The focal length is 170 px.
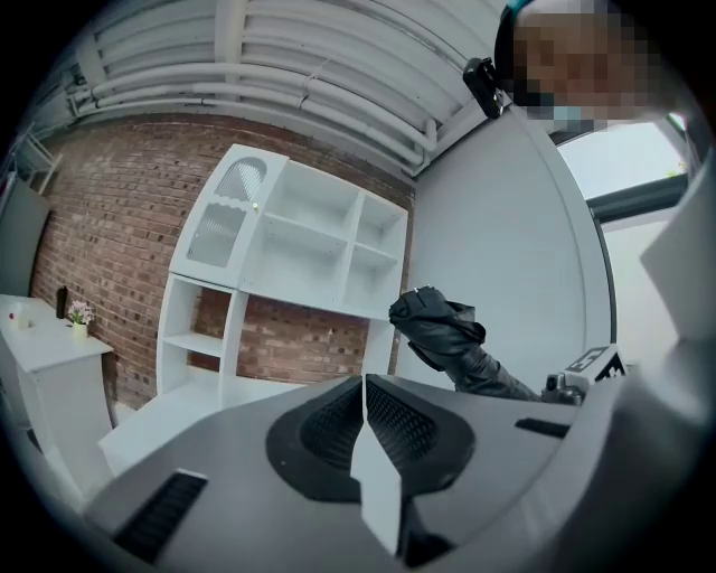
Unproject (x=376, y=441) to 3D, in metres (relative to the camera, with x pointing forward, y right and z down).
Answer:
(0.539, 0.070, 0.616)

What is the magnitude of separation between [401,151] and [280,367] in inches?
65.94

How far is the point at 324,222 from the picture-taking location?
94.5cm

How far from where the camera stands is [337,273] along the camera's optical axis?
2.565 feet

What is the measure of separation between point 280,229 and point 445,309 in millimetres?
782

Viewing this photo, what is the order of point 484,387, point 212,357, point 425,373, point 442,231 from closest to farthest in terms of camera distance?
point 484,387
point 212,357
point 425,373
point 442,231

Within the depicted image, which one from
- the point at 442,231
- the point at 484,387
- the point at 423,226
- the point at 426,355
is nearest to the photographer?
the point at 484,387

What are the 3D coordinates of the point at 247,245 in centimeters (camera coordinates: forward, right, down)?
(55.8, -41.8, -16.1)

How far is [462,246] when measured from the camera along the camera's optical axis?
89.3 centimetres

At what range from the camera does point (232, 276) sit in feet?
1.729

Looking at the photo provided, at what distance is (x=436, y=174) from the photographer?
1200 mm

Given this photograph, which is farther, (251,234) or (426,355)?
(251,234)

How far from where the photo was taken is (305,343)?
36.26 inches

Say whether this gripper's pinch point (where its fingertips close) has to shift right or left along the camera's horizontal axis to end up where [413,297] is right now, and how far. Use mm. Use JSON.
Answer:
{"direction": "right", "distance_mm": 59}

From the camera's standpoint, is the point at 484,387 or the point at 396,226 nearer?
the point at 484,387

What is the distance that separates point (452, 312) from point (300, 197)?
40.09 inches

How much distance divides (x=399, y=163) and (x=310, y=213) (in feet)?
2.915

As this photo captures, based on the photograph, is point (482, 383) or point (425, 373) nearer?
point (482, 383)

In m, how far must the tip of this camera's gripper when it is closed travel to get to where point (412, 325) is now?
0.099

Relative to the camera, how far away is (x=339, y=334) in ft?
3.316

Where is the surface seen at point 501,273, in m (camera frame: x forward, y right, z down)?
(0.658, 0.675, -0.071)

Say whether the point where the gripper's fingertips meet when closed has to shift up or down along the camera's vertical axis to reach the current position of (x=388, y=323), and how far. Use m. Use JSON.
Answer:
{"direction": "down", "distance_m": 0.127}

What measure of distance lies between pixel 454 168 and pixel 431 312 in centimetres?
141.9

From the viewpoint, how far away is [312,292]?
2.905ft

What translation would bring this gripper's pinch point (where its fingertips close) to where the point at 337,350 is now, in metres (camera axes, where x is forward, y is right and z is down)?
(0.883, -0.141, 0.329)

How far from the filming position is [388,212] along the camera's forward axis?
0.928m

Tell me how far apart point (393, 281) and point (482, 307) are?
470mm
